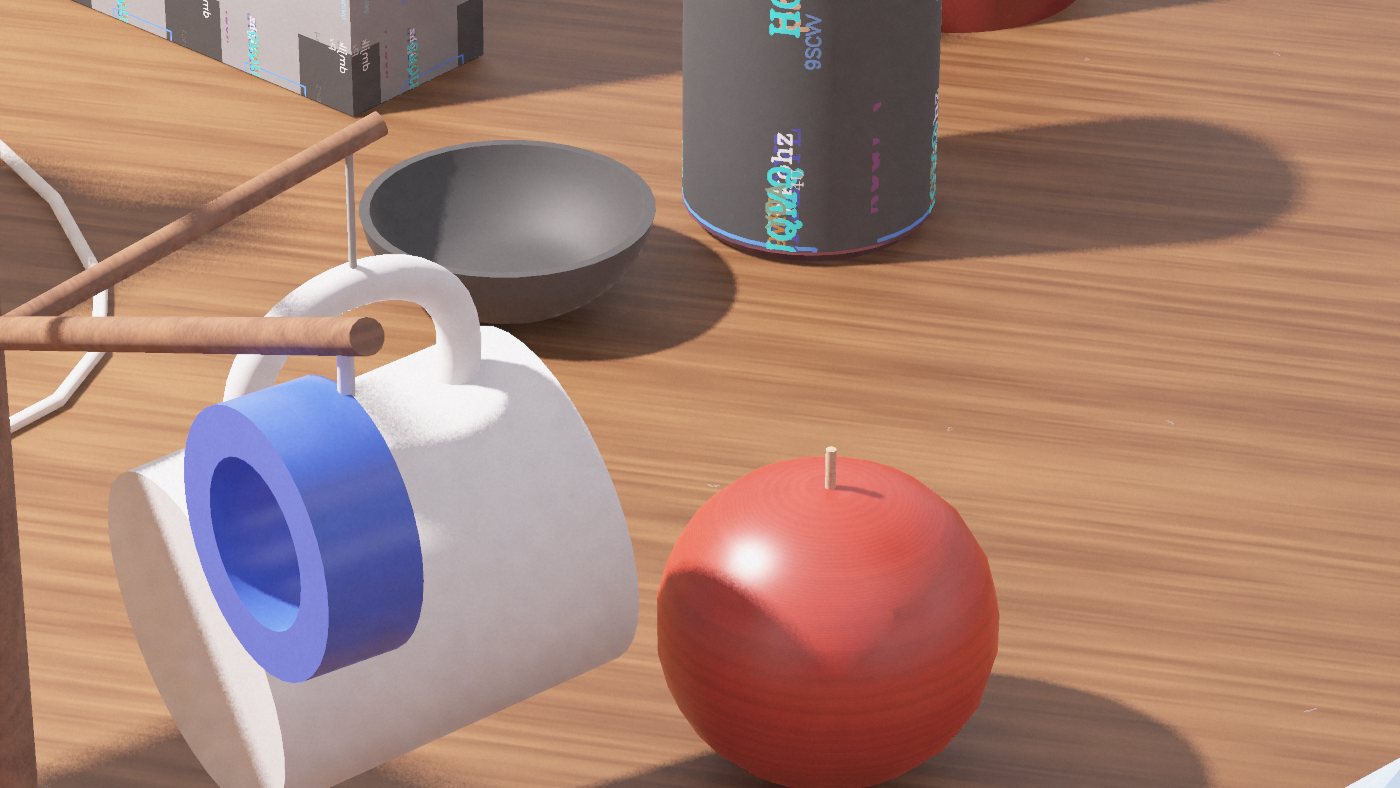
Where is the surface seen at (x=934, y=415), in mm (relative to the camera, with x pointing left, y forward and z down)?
(-64, 1287, 6)

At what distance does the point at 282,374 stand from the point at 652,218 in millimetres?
113

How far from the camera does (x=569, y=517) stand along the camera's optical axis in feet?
3.420

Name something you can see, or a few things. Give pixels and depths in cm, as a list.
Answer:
- mug [484, 542]: 103.4 cm

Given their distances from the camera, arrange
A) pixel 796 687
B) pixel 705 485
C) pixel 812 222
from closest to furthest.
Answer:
pixel 796 687
pixel 705 485
pixel 812 222

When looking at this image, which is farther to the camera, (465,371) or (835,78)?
(835,78)

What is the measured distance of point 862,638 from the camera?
3.565ft

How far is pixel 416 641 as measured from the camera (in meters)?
1.029

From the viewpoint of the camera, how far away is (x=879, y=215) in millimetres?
1357

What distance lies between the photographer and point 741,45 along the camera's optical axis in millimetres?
1331

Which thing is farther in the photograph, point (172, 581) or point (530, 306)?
point (530, 306)

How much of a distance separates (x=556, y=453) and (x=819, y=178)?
31.7cm

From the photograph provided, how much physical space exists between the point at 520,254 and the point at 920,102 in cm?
12.2

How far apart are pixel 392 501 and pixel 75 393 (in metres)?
0.495

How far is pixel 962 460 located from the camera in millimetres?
1266

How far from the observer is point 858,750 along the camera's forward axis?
1098mm

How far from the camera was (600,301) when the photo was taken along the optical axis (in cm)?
134.1

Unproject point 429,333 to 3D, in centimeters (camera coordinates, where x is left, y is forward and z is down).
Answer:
(7.5, 132.5, -1.7)
